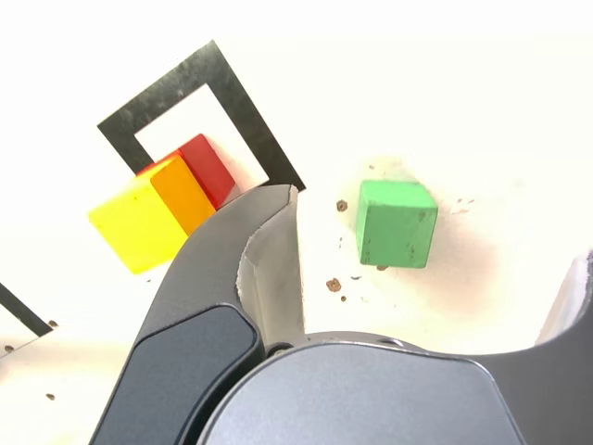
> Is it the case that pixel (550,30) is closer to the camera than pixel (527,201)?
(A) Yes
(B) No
A
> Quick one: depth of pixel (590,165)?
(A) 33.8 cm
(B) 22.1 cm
B
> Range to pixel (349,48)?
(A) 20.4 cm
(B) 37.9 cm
A
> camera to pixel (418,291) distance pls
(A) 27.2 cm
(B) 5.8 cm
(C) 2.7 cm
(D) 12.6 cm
A
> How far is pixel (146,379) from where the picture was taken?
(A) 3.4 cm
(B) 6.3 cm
B
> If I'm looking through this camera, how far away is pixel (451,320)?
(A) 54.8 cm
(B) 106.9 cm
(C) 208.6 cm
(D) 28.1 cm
D
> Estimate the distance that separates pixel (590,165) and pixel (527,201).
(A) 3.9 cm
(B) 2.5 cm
A
